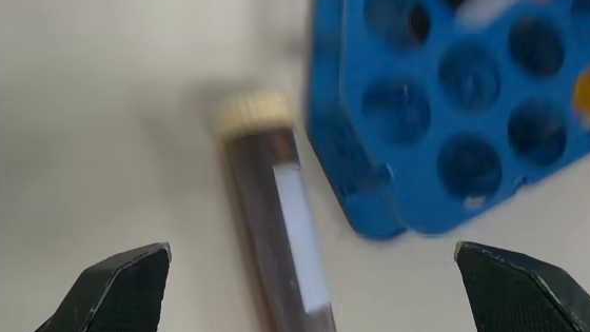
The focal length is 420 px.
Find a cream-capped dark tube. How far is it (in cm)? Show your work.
Pixel: (255, 123)
Opposite edges: (250, 249), (315, 235)
Size in pixels = √((315 - 250)² + (249 - 235)²) = 66 px
Physical size ≈ 2.7 cm
Distance = focal length × physical size / size in pixels = 420 × 2.7 / 66 = 17.2 cm
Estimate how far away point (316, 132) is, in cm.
17.9
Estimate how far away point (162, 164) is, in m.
0.176
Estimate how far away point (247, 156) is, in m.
0.162
